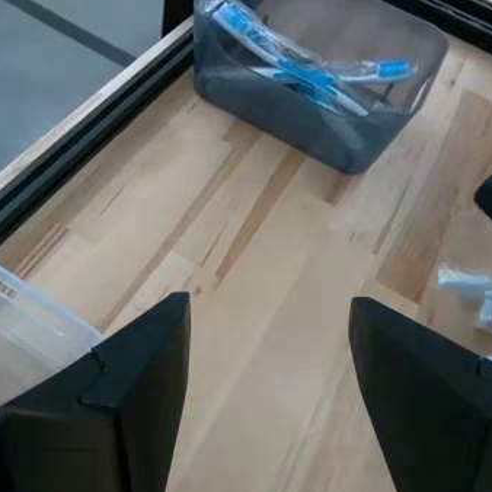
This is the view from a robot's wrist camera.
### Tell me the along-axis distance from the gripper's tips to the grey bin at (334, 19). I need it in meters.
Depth-wise, along the approach, the grey bin at (334, 19) lies in front of the fingers by 0.413 m.

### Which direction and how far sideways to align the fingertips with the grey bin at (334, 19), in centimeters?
The arm's lateral step to align the jaws with the grey bin at (334, 19) is 8.9 cm to the right.

